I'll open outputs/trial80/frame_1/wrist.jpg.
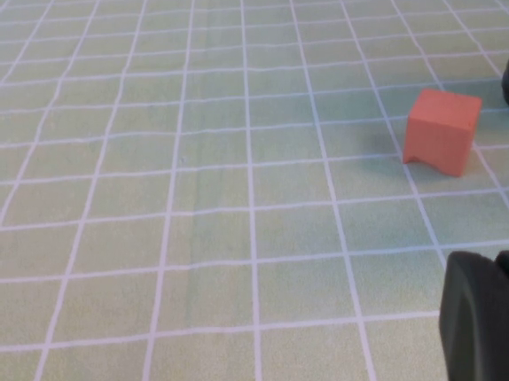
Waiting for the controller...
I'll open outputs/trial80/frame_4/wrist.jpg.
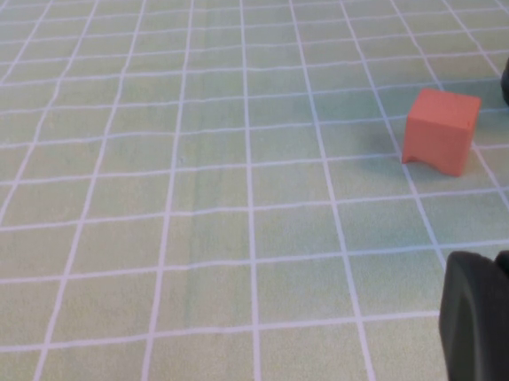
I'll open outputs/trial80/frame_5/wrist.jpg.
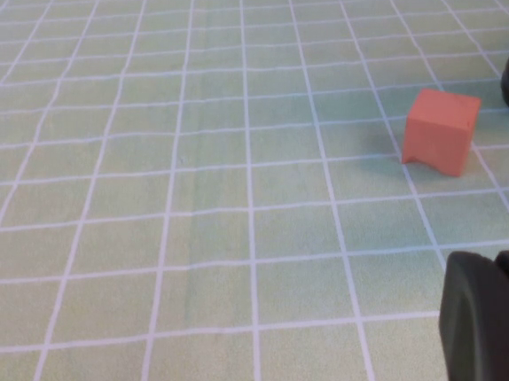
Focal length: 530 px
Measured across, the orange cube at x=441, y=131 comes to 4 centimeters.
